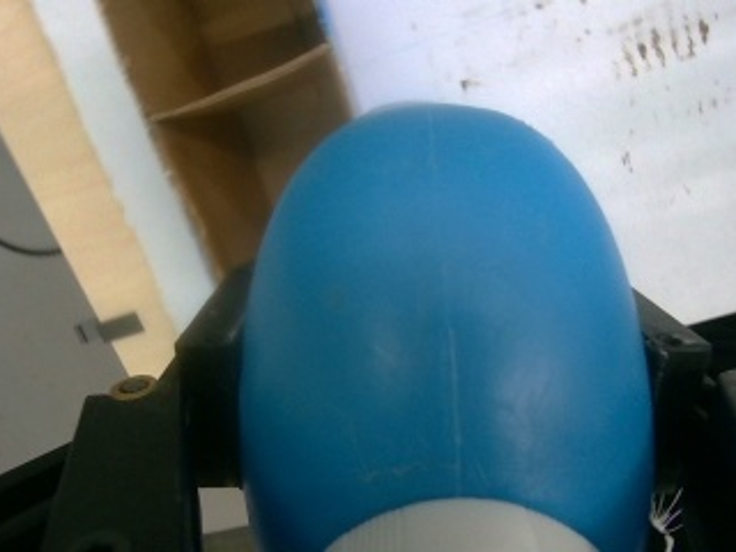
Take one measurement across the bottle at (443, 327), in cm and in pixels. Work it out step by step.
Actual size ≈ 6.1 cm
Endpoints: (244, 327), (640, 327)
Size in pixels = 640 - 244 = 396 px
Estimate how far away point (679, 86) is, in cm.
38.5
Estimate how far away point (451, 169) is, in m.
0.077
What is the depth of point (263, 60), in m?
0.384
